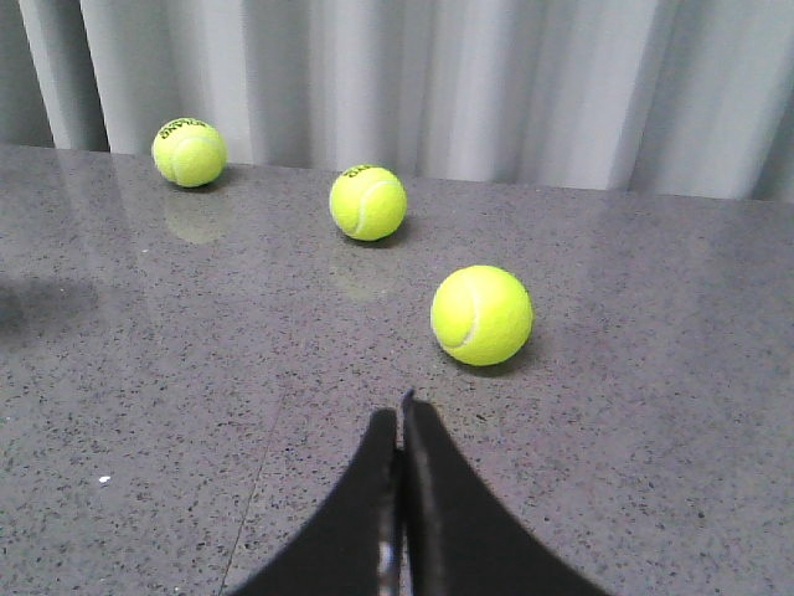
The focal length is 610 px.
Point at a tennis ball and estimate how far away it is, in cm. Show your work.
Pixel: (480, 311)
Endpoints: (431, 325), (530, 305)
Size in pixels = sqrt((530 - 431)**2 + (325 - 305)**2) = 101 px
True size ~ 6.5 cm
Distance = focal length * true size / size in pixels = 610 * 6.5 / 101 = 39.3 cm
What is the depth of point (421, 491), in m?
0.085
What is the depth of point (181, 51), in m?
0.652
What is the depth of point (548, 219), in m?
0.607
